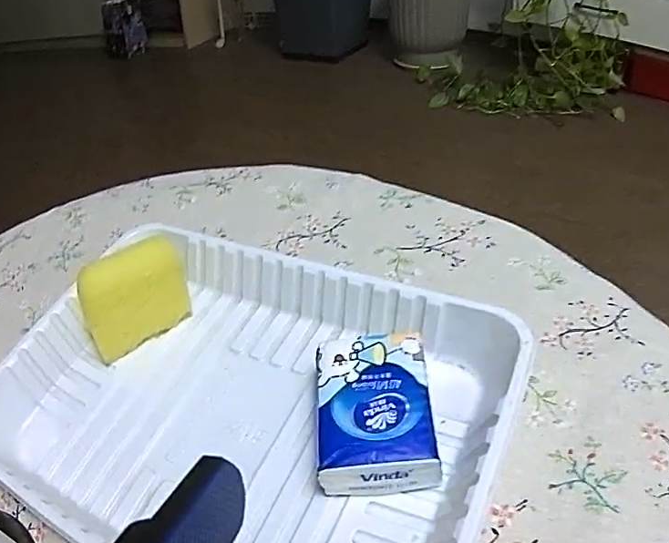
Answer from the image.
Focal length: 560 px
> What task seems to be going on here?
Picking or sorting items in a tray
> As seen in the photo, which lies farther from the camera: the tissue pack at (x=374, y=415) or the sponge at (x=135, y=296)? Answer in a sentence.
Between the tissue pack at (x=374, y=415) and the sponge at (x=135, y=296), the greater distance from the camera belongs to the sponge.
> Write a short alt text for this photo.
A yellow sponge-like block and a blue Vinda tissue pack sit in a white tray on a floral tablecloth.
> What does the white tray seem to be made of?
It looks like it is made of molded plastic.
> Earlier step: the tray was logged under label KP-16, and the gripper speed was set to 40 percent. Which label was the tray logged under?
The tray was logged under label KP-16.
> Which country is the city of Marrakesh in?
Morocco
